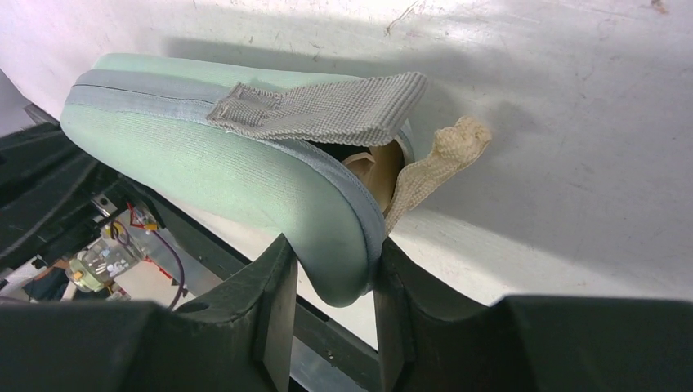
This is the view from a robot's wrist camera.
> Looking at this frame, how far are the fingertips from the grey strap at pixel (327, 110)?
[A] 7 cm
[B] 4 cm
[A]
